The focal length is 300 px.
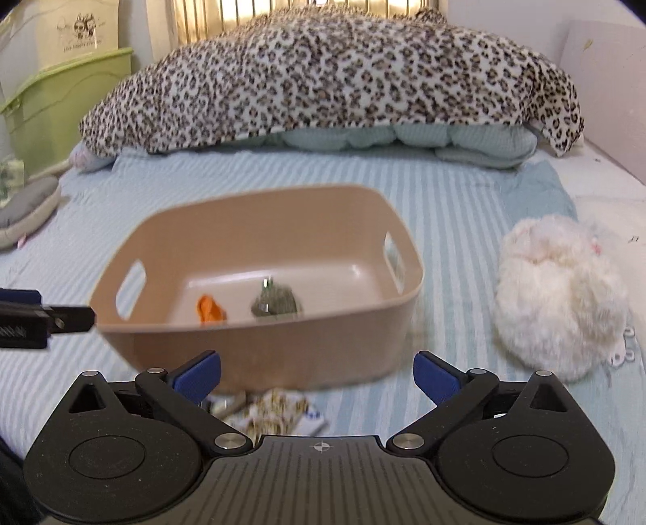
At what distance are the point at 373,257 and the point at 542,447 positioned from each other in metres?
0.326

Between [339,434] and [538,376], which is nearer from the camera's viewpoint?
[538,376]

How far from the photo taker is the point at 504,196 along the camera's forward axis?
544 mm

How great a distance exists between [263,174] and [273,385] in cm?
51.3

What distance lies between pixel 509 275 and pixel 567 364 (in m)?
0.117

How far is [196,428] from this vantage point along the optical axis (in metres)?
0.061

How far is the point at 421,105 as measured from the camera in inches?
22.24

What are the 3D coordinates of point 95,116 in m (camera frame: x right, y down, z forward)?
(-0.778, -0.573, 0.691)

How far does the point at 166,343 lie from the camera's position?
20.1cm

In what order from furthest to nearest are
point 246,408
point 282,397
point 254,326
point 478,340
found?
point 478,340, point 246,408, point 282,397, point 254,326

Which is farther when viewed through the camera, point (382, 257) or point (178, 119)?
point (178, 119)

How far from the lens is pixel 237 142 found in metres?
0.745

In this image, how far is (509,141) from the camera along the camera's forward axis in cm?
57.4

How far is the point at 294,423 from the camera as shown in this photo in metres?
0.228

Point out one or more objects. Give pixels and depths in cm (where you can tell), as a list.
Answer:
- green storage box [61,105]
- small printed packet [275,412]: 22.6 cm
- beige plastic bin [263,343]: 20.9 cm
- leopard blanket [331,77]: 56.5 cm
- white plush toy [561,307]: 22.8 cm
- orange hair tie [210,309]

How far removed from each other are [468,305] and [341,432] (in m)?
0.211

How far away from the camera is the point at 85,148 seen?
728 mm

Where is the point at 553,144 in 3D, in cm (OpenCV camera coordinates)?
(58.9, -35.4, 53.9)
